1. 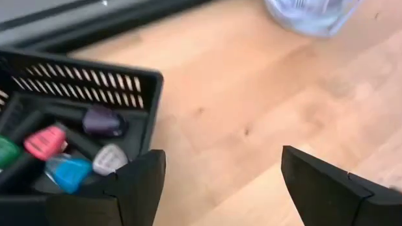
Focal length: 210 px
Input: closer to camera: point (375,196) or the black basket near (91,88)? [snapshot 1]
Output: Point (375,196)
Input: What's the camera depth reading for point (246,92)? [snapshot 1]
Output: 227 millimeters
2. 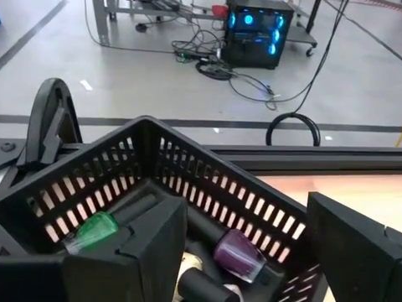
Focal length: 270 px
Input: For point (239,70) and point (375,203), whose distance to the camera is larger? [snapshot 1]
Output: Point (239,70)
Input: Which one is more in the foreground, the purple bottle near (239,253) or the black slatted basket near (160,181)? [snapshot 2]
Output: The purple bottle
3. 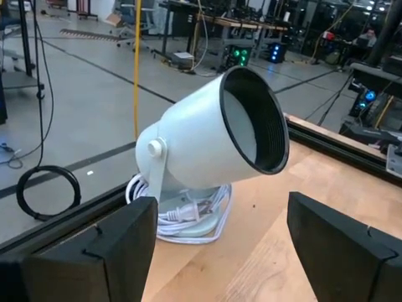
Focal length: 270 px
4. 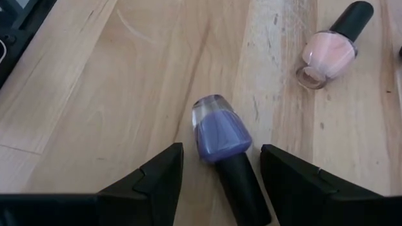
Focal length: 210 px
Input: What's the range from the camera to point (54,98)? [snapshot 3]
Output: 2502 millimeters
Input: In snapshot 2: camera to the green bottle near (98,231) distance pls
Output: 170 millimeters
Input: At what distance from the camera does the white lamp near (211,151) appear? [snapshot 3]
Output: 241 millimeters
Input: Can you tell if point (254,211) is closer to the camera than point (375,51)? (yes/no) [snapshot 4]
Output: Yes
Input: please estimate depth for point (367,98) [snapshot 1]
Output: 243 millimeters
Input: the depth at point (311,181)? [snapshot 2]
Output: 238 millimeters
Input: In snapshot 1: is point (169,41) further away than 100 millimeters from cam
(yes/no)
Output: Yes
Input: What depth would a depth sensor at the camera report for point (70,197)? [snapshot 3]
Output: 1456 millimeters
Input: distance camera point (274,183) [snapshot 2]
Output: 232 millimeters
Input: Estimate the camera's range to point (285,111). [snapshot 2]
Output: 1819 millimeters
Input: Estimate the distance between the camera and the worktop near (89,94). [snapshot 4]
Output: 125 millimeters
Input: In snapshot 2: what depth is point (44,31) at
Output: 2400 millimeters
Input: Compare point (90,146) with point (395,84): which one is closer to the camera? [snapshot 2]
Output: Point (90,146)
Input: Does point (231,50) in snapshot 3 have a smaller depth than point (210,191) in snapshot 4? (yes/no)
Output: No
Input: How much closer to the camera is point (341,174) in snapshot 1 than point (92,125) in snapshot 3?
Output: 2141 millimeters
